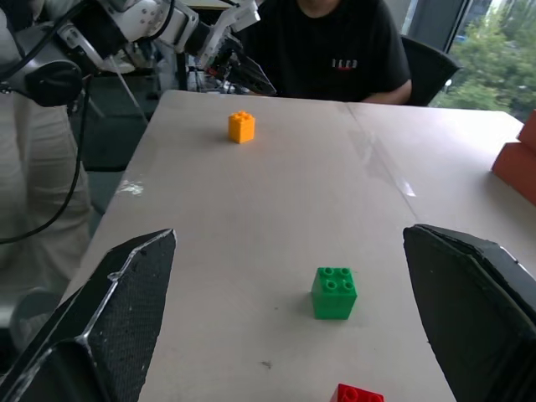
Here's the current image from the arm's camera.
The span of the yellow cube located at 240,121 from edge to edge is 4 cm.
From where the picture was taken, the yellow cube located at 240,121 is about 53 cm away.
